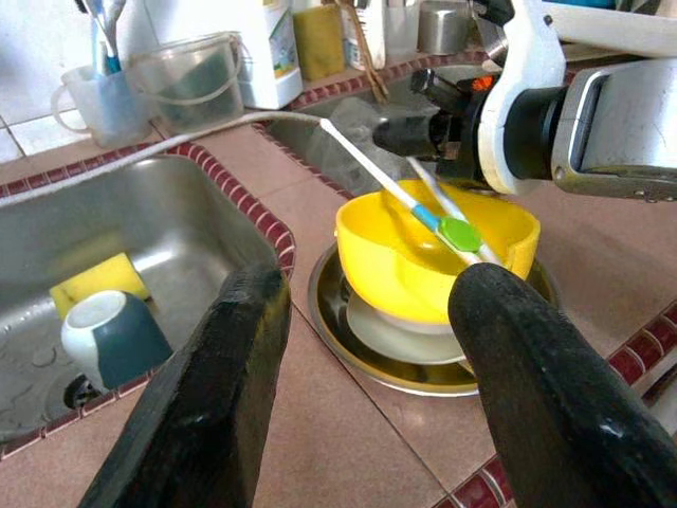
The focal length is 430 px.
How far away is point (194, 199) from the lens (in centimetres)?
51.4

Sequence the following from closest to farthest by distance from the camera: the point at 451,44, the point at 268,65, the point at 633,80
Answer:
the point at 633,80, the point at 268,65, the point at 451,44

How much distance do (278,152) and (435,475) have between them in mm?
365

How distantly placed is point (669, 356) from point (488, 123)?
182mm

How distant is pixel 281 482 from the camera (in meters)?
0.206

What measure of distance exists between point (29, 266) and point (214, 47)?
0.332 meters

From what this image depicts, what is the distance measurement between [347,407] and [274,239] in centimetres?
17.3

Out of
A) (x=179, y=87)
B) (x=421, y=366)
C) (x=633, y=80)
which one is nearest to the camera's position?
(x=633, y=80)

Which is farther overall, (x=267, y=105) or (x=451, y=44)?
(x=451, y=44)

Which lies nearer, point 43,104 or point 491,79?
point 491,79

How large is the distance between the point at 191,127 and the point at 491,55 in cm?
36.6

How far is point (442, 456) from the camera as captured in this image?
0.210 metres

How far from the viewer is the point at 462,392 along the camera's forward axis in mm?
206

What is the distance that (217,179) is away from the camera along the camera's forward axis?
450mm

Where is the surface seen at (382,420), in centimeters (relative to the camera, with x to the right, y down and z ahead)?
(2.3, 9.0, 22.6)

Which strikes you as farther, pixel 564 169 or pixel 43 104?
pixel 43 104

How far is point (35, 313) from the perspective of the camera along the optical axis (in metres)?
0.512

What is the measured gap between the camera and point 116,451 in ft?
0.197

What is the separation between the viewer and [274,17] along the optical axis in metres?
0.505

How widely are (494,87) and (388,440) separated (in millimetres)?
197

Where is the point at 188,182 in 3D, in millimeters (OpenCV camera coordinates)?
(-180, -83, 504)

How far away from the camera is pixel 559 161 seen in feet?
0.665

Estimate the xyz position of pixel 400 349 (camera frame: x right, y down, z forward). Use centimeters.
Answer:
(3.3, 5.4, 23.5)
